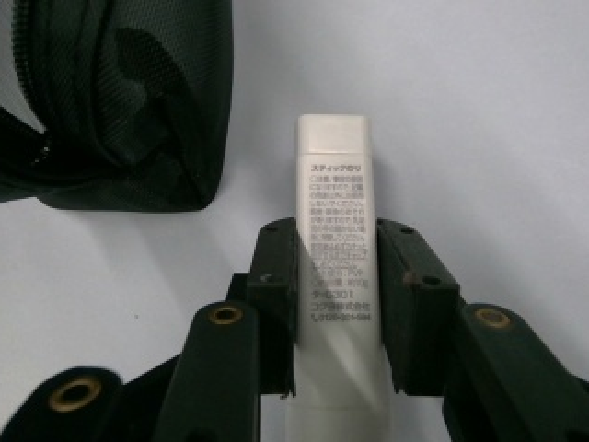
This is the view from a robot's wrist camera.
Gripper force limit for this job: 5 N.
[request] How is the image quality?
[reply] The image is somewhat soft and grainy, with diffuse lighting and faint shadows.
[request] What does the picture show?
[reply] A black two-fingered gripper holds a white stick with Japanese text on it, with a black mesh zippered bag at the upper left.
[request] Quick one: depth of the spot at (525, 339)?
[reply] 6.0 centimetres or so.
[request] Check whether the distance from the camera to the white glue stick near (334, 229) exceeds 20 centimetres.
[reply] no
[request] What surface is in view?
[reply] It is a plain, pale white or light grey surface.
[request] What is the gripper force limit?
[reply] The gripper force limit is 5 N.
